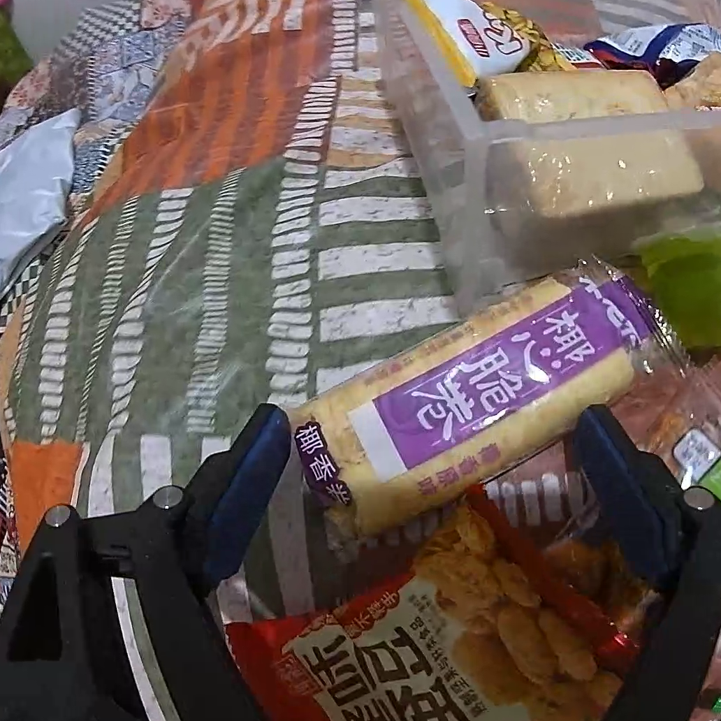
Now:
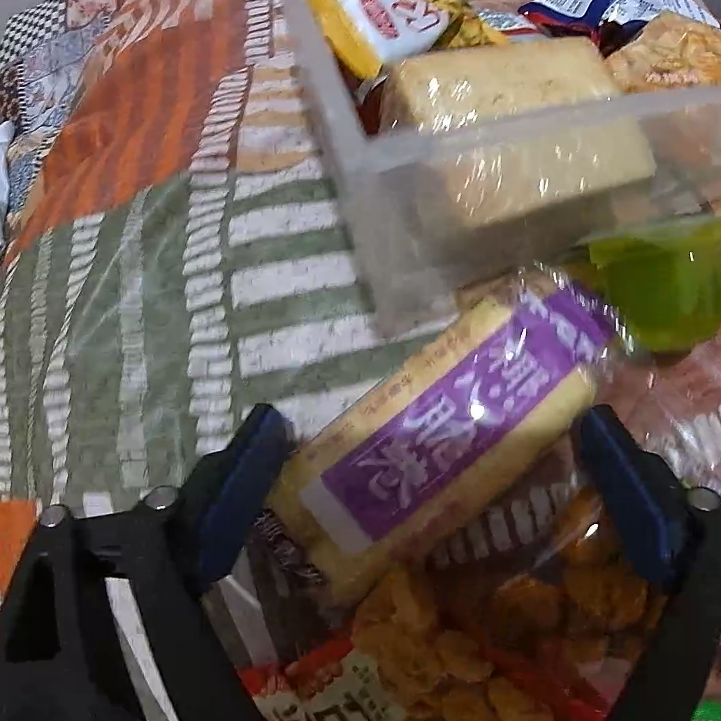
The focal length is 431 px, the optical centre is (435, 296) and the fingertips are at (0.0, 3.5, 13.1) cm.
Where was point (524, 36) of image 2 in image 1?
[591, 69]
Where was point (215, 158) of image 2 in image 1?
[308, 150]
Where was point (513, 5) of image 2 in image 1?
[579, 43]
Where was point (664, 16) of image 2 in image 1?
[714, 56]
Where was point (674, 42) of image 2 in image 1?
out of view
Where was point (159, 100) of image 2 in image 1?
[248, 97]
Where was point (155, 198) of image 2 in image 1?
[249, 177]
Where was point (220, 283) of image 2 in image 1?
[307, 258]
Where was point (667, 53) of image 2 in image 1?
[715, 89]
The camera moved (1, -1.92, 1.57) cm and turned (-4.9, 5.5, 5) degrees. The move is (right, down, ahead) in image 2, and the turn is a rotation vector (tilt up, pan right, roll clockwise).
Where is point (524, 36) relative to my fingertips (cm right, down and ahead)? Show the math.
Same point in image 1: (591, 69)
Lens distortion: too large to triangulate
Estimated depth: about 16.7 cm
Right of the camera: about 4.1 cm
Down from the camera: about -11.8 cm
From the fingertips = (right, down, depth) - fingertips = (4.1, -11.8, 16.7) - (0.0, 3.5, 13.1) = (4.1, -15.3, 3.6) cm
If I closed now, would that point be between the fingertips? no
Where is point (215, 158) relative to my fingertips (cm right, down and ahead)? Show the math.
Same point in image 1: (308, 150)
Lens distortion: too large to triangulate
Estimated depth: about 16.2 cm
Right of the camera: about -9.5 cm
Down from the camera: about -6.0 cm
From the fingertips = (right, down, depth) - fingertips = (-9.5, -6.0, 16.2) - (0.0, 3.5, 13.1) = (-9.5, -9.5, 3.1) cm
If I closed now, would that point be between the fingertips? no
